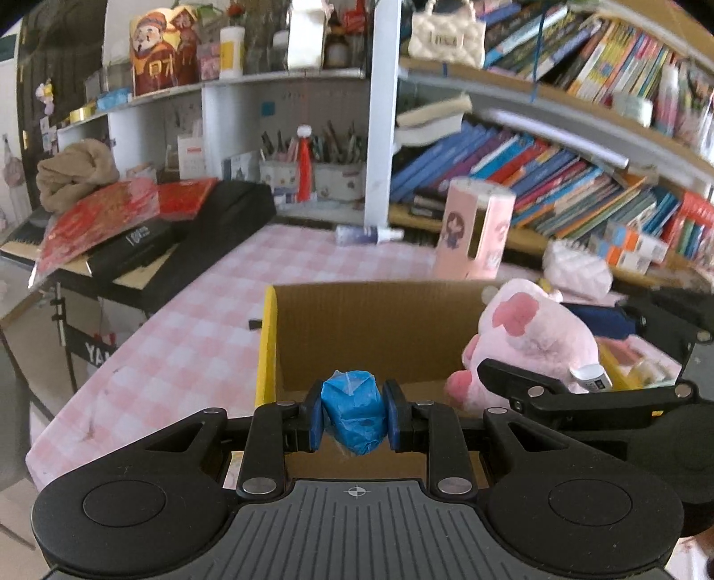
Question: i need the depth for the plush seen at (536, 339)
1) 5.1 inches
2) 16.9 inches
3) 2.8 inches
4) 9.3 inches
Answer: 1

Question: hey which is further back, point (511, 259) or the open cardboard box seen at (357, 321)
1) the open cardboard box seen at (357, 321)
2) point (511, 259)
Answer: 2

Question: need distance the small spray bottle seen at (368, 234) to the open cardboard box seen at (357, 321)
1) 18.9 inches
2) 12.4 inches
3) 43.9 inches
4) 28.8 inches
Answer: 2

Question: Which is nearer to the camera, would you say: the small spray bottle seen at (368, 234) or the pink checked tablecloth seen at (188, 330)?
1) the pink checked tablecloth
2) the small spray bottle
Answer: 1

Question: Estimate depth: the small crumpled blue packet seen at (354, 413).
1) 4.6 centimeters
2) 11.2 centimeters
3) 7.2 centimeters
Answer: 2

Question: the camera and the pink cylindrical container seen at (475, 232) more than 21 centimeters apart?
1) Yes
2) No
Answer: 1

